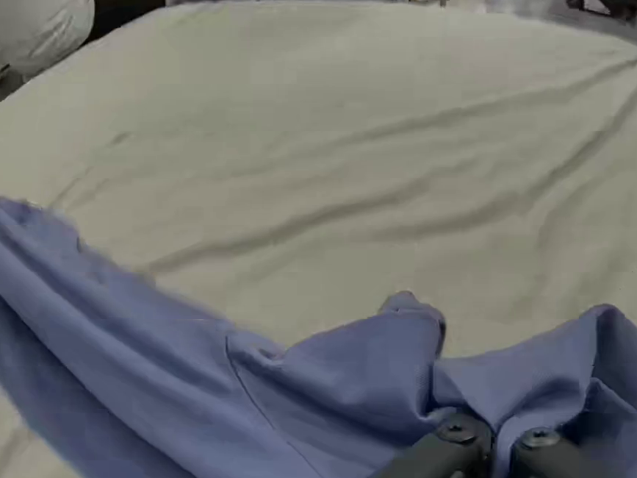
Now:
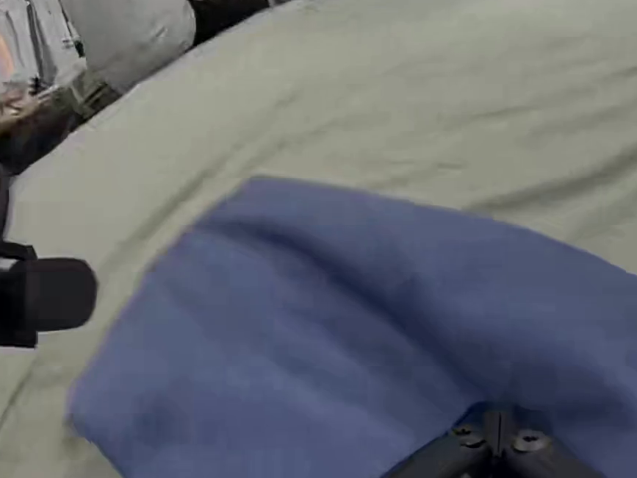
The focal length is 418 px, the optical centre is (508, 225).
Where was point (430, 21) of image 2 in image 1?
[265, 59]
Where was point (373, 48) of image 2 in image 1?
[208, 85]
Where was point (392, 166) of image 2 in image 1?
[167, 209]
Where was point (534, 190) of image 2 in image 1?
[238, 239]
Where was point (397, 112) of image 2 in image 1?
[190, 159]
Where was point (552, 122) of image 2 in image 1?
[283, 181]
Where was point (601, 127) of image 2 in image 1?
[314, 188]
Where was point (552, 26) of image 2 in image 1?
[352, 76]
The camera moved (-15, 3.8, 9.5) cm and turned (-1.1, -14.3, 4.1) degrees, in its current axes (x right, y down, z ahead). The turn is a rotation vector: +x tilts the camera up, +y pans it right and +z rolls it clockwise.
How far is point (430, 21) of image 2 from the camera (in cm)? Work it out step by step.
Same point in image 1: (265, 59)
Lens distortion: too large to triangulate
Depth ≈ 56.2 cm
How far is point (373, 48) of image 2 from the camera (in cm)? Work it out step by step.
Same point in image 1: (208, 85)
Lens distortion: too large to triangulate
Depth ≈ 49.3 cm
